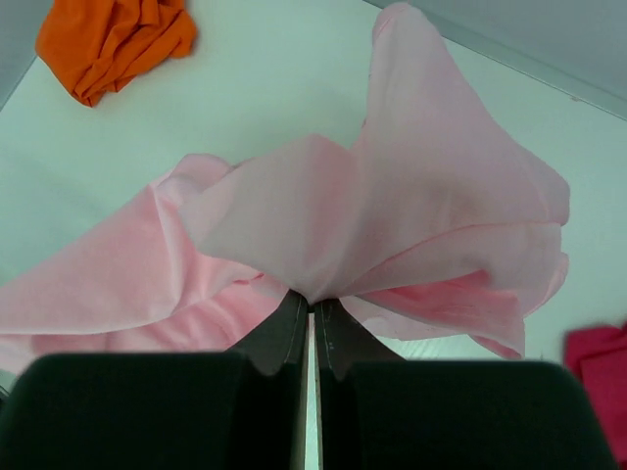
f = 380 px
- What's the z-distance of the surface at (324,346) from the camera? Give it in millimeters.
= 83
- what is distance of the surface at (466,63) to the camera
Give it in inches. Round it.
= 19
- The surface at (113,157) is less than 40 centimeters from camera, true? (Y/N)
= N
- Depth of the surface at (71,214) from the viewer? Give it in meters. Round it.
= 0.53
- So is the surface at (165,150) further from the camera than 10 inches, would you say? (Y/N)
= Y
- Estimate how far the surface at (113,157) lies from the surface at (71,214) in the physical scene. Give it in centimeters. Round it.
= 10
